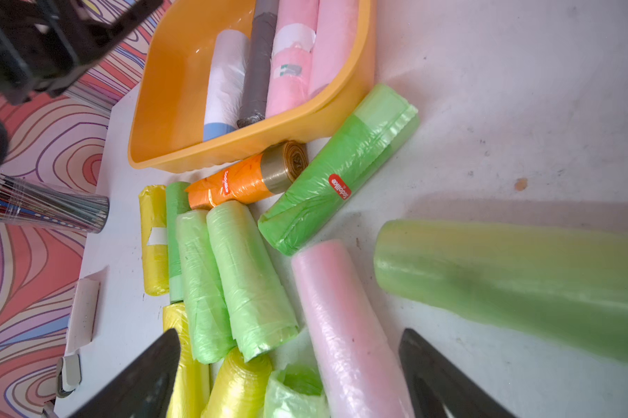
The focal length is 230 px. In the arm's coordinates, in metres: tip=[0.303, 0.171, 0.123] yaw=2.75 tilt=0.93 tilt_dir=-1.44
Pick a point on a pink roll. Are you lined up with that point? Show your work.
Pink roll: at (342, 319)
Where the gripper would land, going straight down: (354, 322)
Gap right in the image ~ -0.008 m
Gap up in the image ~ 0.002 m
Image right, in the arm's axes = (cos(yaw), sin(yaw)) = (cos(2.75), sin(2.75)) = (-0.924, 0.382)
Image up, in the arm's axes = (-sin(yaw), cos(yaw)) = (-0.382, -0.924)
Move = gap right * image right + gap up * image up = -0.008 * (-0.924, 0.382) + 0.002 * (-0.382, -0.924) = (0.007, -0.005) m
Goal = tip + move = (0.303, 0.171) + (0.007, -0.005) = (0.310, 0.166) m
Distance to move = sqrt(0.007**2 + (-0.005)**2) = 0.009 m
Lined up (within 0.02 m)? 0.009 < 0.02, so yes
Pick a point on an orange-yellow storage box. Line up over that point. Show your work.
Orange-yellow storage box: at (167, 90)
Where the gripper would land, going straight down: (354, 322)
Gap right in the image ~ -0.298 m
Gap up in the image ~ 0.320 m
Image right, in the arm's axes = (cos(yaw), sin(yaw)) = (cos(2.75), sin(2.75)) = (-0.924, 0.382)
Image up, in the arm's axes = (-sin(yaw), cos(yaw)) = (-0.382, -0.924)
Move = gap right * image right + gap up * image up = -0.298 * (-0.924, 0.382) + 0.320 * (-0.382, -0.924) = (0.153, -0.410) m
Goal = tip + move = (0.303, 0.171) + (0.153, -0.410) = (0.456, -0.239) m
Distance to move = sqrt(0.153**2 + (-0.410)**2) = 0.438 m
Lined up before moving (within 0.02 m)? 0.438 >= 0.02, so no
